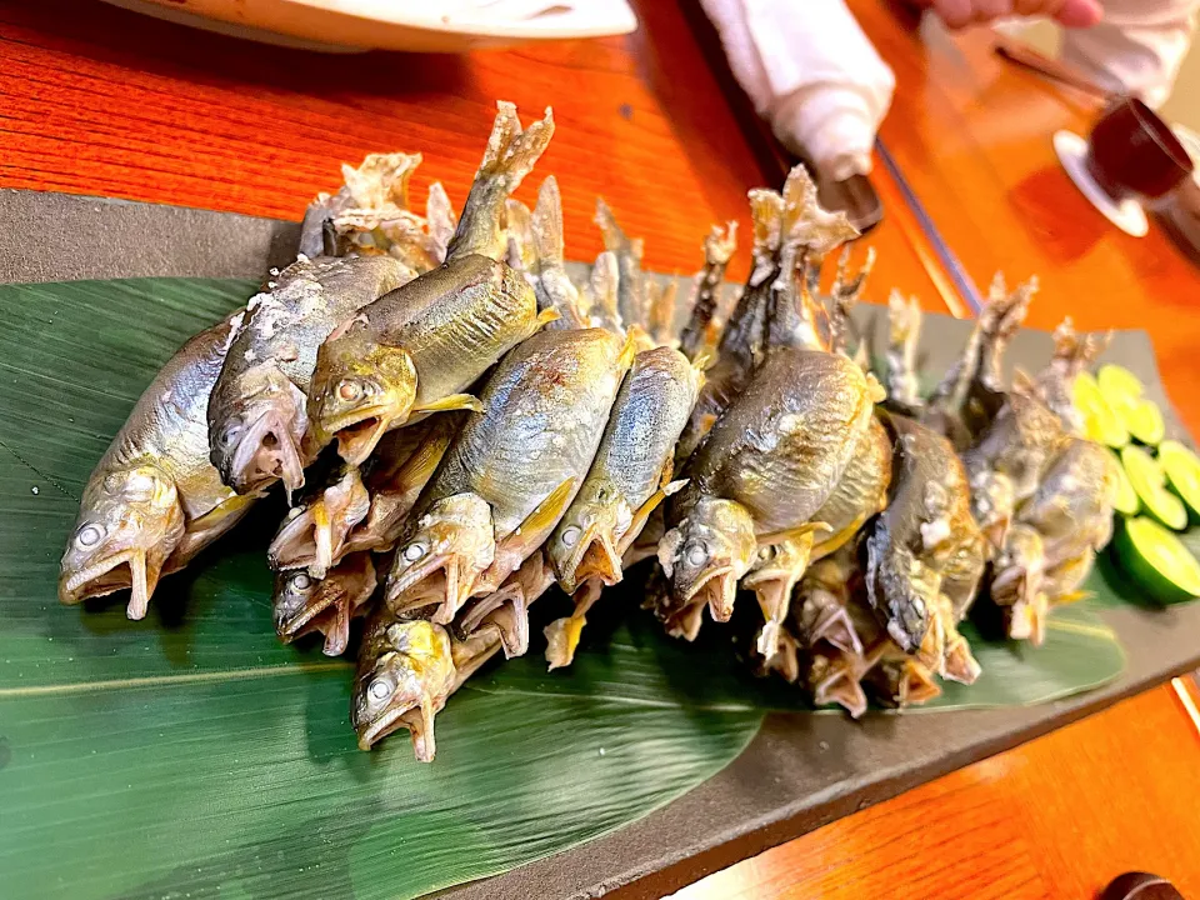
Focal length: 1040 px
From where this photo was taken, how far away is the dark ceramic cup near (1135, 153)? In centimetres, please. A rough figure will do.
66 centimetres
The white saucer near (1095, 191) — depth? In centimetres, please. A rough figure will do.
71 centimetres
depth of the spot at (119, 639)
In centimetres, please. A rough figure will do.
26 centimetres
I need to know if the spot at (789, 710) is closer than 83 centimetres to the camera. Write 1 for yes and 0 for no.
1
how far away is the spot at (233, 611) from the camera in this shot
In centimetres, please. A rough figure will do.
27 centimetres
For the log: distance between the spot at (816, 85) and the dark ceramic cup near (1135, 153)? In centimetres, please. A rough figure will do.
29 centimetres
